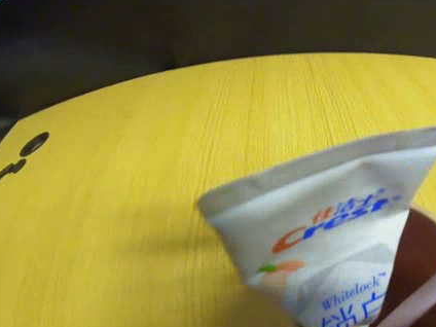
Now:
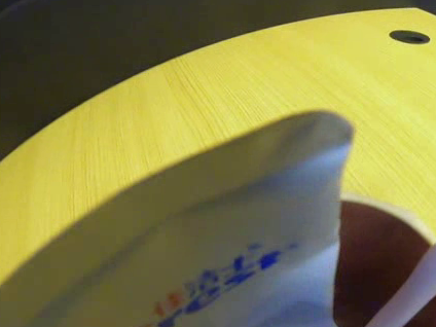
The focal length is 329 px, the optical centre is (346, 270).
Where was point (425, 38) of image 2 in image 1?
out of view
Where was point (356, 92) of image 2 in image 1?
out of view
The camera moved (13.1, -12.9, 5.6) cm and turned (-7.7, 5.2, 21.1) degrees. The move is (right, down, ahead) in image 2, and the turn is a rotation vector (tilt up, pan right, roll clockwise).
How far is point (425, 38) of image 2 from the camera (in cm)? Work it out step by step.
In image 1: out of view, so can't triangulate
Depth by eye ≈ 34.6 cm
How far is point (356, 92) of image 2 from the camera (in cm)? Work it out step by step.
In image 1: out of view, so can't triangulate
Depth by eye ≈ 28.5 cm
